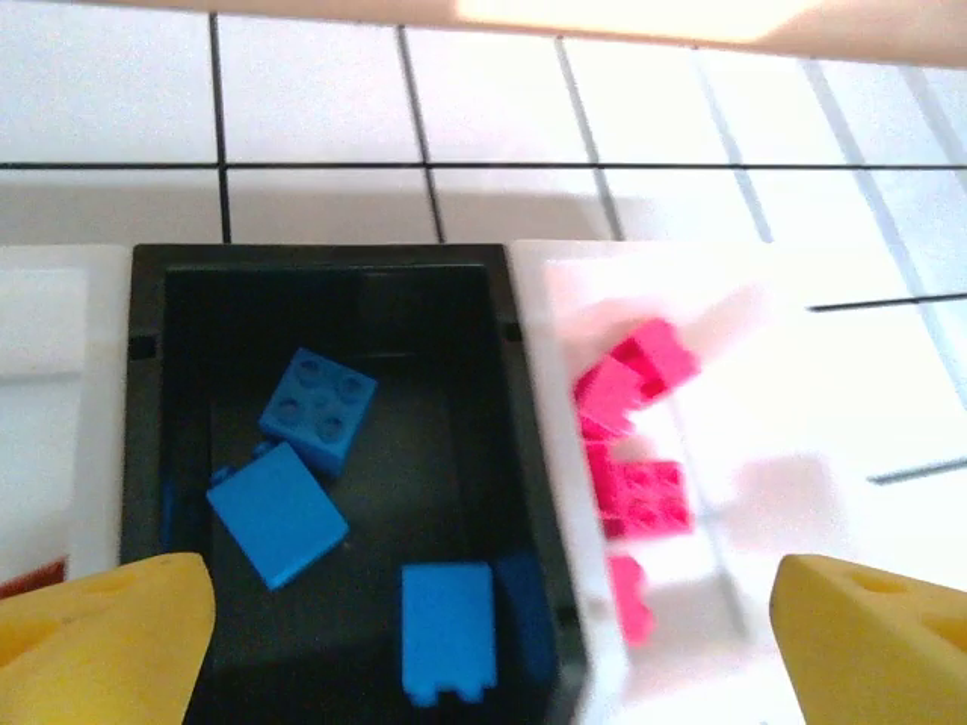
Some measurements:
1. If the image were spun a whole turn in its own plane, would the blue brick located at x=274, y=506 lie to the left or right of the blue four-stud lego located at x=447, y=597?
Left.
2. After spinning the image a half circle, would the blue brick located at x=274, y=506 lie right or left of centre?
Right.
